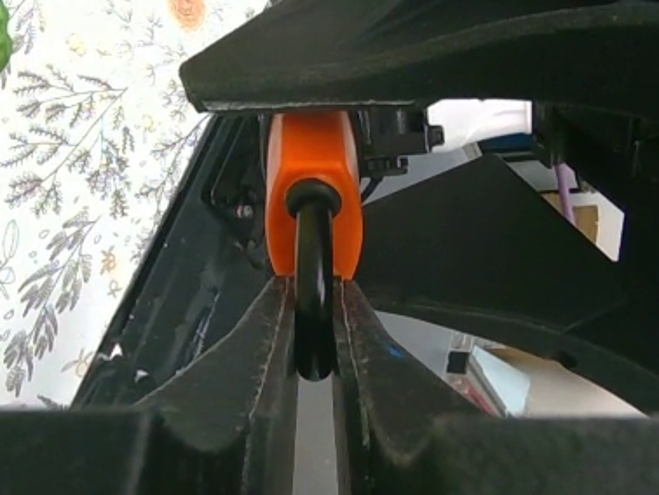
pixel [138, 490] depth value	0.037 m
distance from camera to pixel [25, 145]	0.362 m
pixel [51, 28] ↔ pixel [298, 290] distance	0.324 m
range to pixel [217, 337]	0.494 m
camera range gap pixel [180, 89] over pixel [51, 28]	0.089 m
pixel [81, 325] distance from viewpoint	0.393 m
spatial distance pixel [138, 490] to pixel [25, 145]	0.365 m
